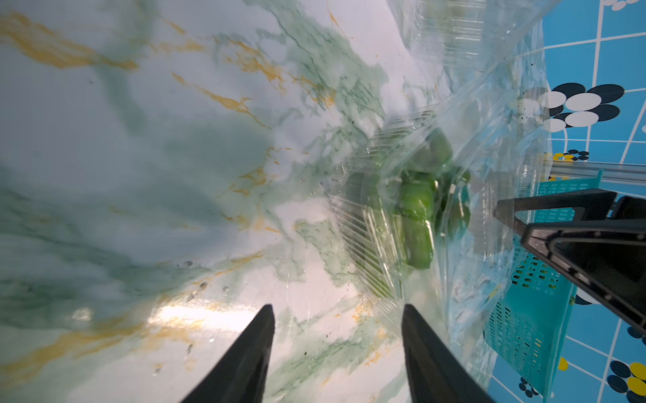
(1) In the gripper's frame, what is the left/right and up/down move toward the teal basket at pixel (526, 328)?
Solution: Right: 27.9 cm; down: 23.0 cm
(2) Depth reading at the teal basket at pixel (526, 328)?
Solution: 32.8 cm
